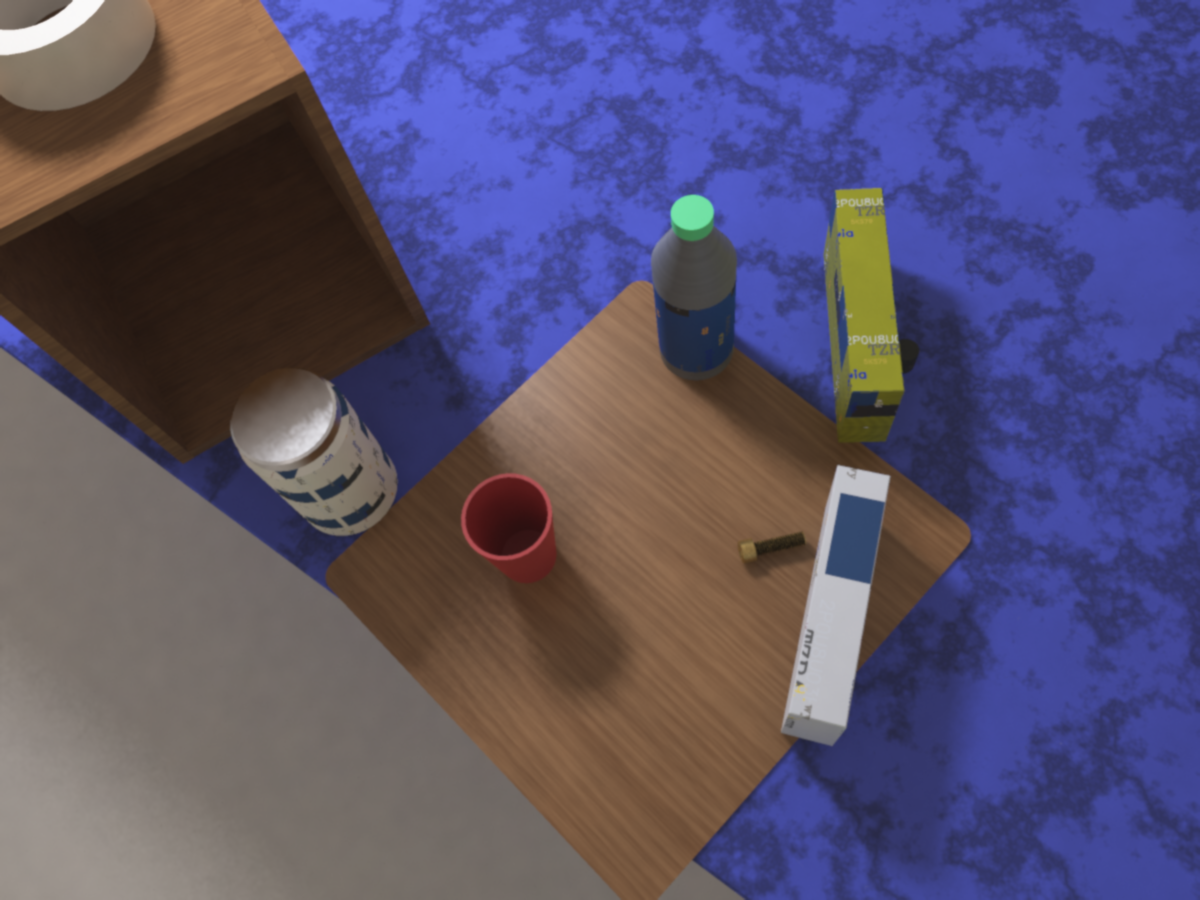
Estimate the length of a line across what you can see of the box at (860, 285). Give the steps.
Real size ~ 20.6 cm
Opposite edges: (853, 189), (872, 441)
Size in pixels = sqrt((872 - 853)**2 + (441 - 189)**2) = 253 px
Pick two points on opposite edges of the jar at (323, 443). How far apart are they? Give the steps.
Real size ~ 8.2 cm
Opposite edges: (276, 490), (355, 412)
Size in pixels = sqrt((355 - 276)**2 + (490 - 412)**2) = 111 px
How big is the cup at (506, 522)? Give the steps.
Real size ~ 8.3 cm
Opposite edges: (501, 474), (513, 579)
Size in pixels = sqrt((513 - 501)**2 + (579 - 474)**2) = 106 px
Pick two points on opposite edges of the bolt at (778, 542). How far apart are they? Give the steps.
Real size ~ 5.3 cm
Opposite edges: (739, 552), (804, 536)
Size in pixels = sqrt((804 - 739)**2 + (552 - 536)**2) = 67 px
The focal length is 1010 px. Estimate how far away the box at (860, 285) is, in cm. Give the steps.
Distance from the camera = focal length * real size / size in pixels = 1010 * 20.6 / 253 = 82.2 cm
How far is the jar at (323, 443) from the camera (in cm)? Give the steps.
Distance from the camera = focal length * real size / size in pixels = 1010 * 8.2 / 111 = 74.6 cm
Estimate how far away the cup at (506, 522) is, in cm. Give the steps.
Distance from the camera = focal length * real size / size in pixels = 1010 * 8.3 / 106 = 79.1 cm
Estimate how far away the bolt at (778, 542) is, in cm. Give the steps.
Distance from the camera = focal length * real size / size in pixels = 1010 * 5.3 / 67 = 79.9 cm
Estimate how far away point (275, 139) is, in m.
1.028
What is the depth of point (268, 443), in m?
0.723
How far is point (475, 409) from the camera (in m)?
0.892
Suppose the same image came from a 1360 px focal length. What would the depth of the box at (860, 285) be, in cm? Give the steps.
Distance from the camera = focal length * real size / size in pixels = 1360 * 20.6 / 253 = 110.7 cm
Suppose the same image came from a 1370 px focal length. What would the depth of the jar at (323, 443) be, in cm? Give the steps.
Distance from the camera = focal length * real size / size in pixels = 1370 * 8.2 / 111 = 101.2 cm
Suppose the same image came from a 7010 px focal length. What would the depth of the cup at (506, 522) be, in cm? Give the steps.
Distance from the camera = focal length * real size / size in pixels = 7010 * 8.3 / 106 = 548.9 cm
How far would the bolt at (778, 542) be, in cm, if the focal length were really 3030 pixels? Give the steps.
Distance from the camera = focal length * real size / size in pixels = 3030 * 5.3 / 67 = 239.7 cm
